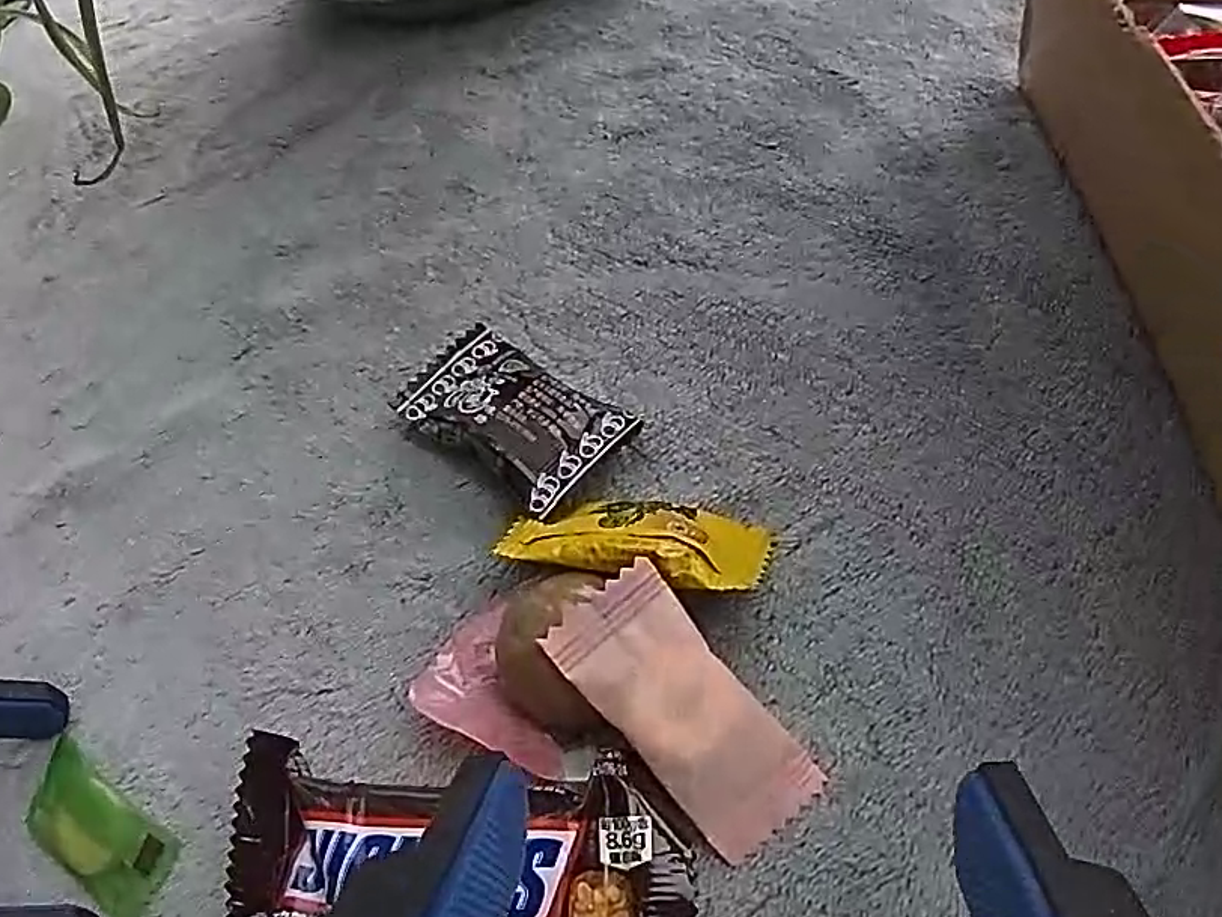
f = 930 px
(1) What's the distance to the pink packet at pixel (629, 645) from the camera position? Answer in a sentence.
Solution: The pink packet at pixel (629, 645) lies at roughly 14.5 centimetres from the camera.
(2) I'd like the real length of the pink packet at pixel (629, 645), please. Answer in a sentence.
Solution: The length of the pink packet at pixel (629, 645) is about 4.9 centimetres.
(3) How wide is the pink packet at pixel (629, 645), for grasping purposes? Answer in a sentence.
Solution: The pink packet at pixel (629, 645) measures 2.0 centimetres across.
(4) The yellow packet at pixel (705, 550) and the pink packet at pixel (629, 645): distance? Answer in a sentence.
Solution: The distance separating the yellow packet at pixel (705, 550) and the pink packet at pixel (629, 645) is roughly 2.1 centimetres.
